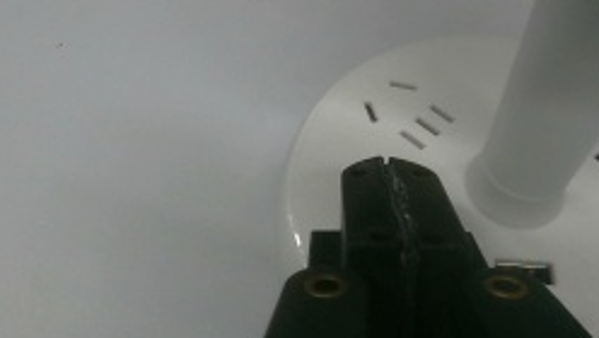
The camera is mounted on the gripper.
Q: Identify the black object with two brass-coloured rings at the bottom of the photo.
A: It is a gripper, with its two fingers pointing into the scene.
Q: I'm trying to tell which is farther from the camera, the spot at pixel (105, 225) or the spot at pixel (15, 78).
A: spot at pixel (15, 78)
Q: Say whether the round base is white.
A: Yes, the round base is white.
Q: The stem at pixel (595, 32) is less than 10 cm from camera, true? Write 1 for yes and 0 for no.
A: 1
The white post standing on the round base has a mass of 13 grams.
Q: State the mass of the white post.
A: The white post has a mass of 13 grams.
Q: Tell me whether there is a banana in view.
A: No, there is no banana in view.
